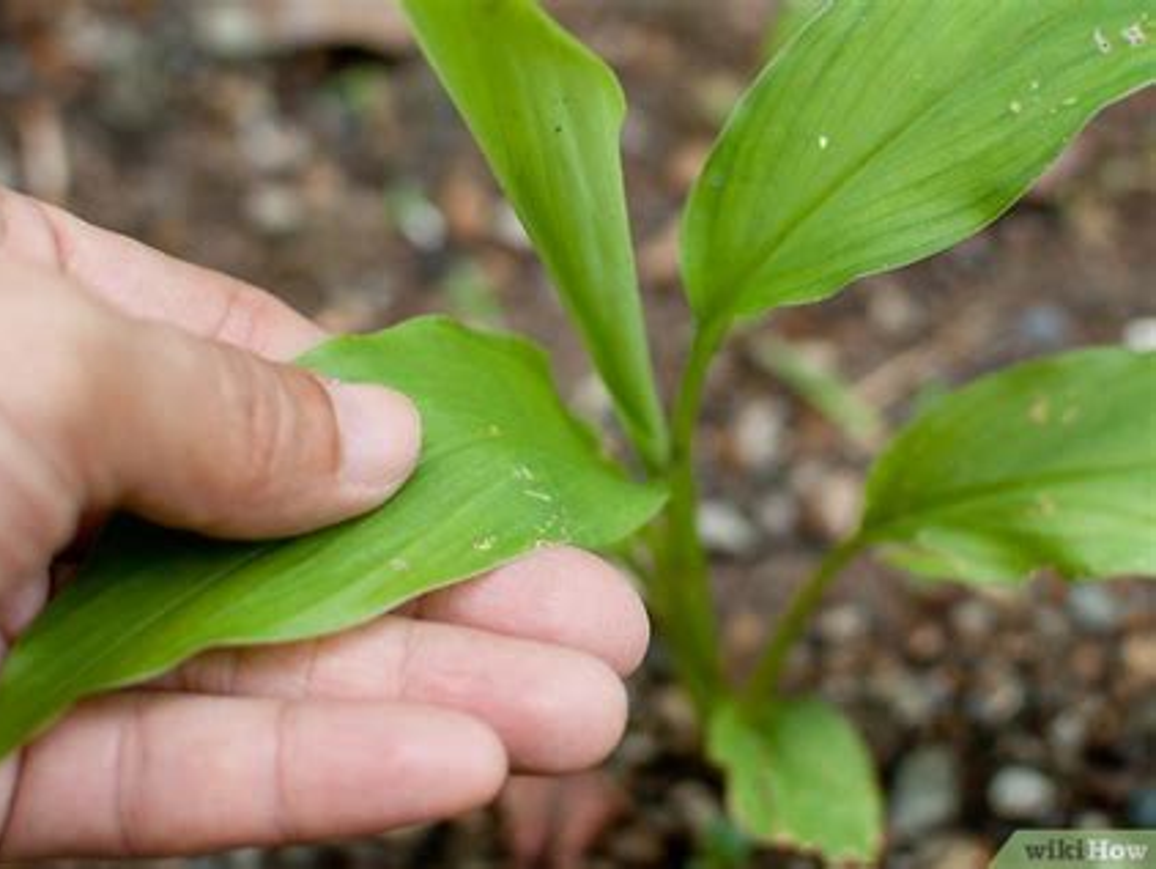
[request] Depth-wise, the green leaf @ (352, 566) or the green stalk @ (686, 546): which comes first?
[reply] the green leaf
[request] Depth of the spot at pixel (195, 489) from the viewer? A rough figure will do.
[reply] 32 centimeters
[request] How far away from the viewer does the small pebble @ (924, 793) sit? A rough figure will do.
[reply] 43 centimeters
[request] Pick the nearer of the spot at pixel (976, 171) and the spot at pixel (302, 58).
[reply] the spot at pixel (976, 171)
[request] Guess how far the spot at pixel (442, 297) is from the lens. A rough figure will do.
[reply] 52 centimeters
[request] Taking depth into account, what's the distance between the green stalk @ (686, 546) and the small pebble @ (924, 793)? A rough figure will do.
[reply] 7 centimeters
